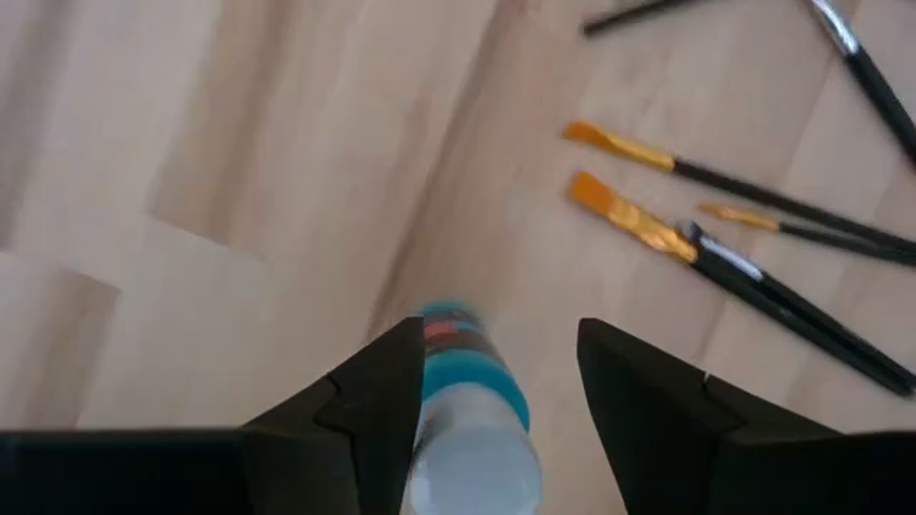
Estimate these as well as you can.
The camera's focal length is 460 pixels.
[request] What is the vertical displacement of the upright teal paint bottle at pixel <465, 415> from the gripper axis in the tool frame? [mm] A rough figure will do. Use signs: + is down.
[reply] +3
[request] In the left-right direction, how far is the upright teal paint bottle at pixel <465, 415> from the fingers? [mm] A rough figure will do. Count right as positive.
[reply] -9
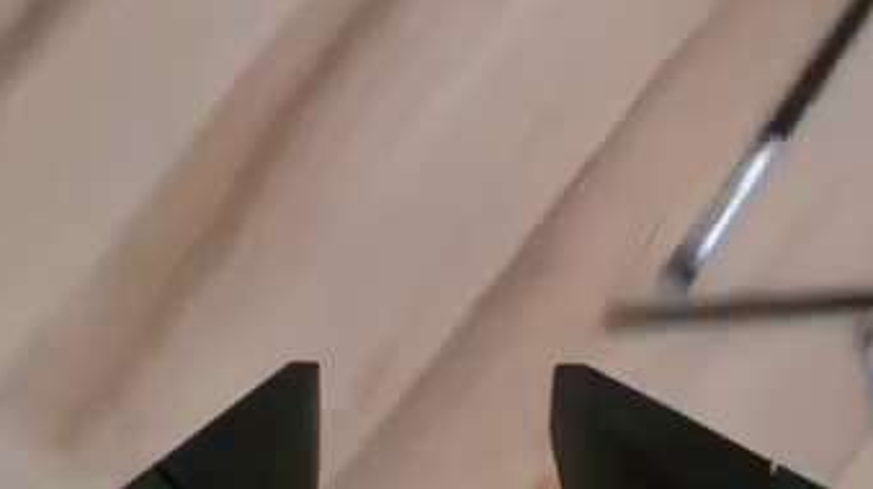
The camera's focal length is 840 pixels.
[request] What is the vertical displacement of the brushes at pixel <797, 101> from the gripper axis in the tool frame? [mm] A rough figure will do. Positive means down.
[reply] -14
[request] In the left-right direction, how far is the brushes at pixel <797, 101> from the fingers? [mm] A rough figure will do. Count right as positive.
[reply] +124
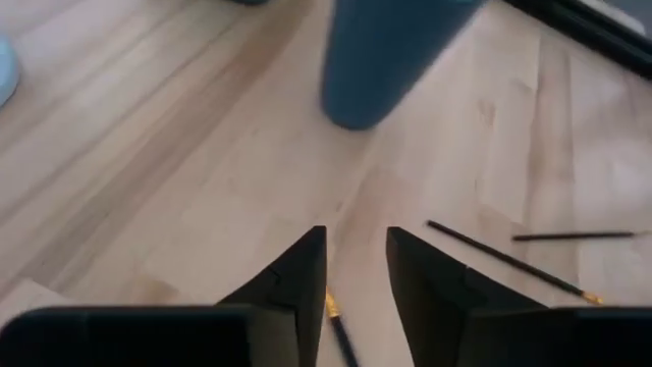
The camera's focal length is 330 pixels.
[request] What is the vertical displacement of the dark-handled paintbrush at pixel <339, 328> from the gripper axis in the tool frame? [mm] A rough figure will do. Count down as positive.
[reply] +85
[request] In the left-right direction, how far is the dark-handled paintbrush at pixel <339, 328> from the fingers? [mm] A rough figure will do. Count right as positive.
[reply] -4
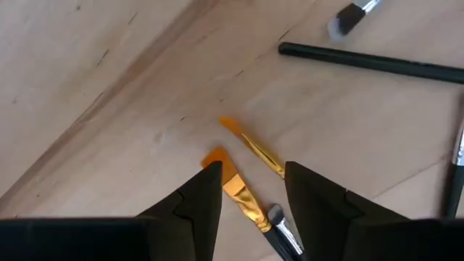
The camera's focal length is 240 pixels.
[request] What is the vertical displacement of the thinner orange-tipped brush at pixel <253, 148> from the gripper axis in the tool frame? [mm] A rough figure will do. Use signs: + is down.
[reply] -9
